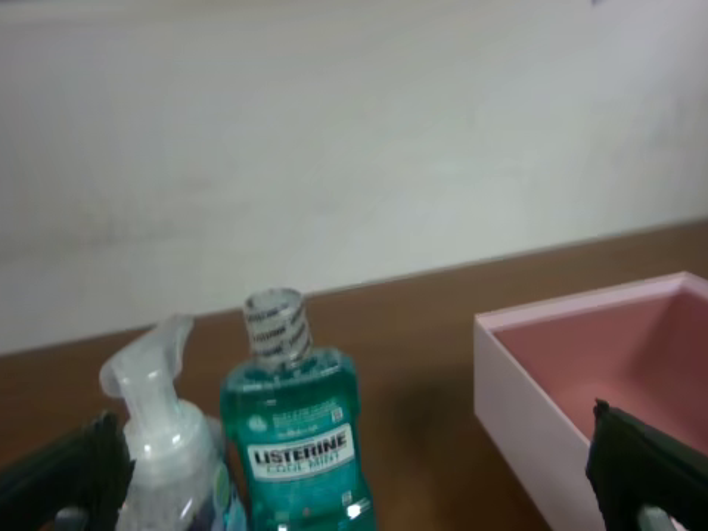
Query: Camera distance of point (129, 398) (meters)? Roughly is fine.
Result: 0.22 m
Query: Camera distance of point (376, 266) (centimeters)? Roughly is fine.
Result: 67 cm
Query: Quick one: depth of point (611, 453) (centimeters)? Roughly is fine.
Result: 9 cm
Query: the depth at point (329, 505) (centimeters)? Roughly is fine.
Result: 28 cm
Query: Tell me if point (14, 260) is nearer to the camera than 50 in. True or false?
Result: True
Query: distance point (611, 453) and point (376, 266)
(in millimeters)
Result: 581 mm
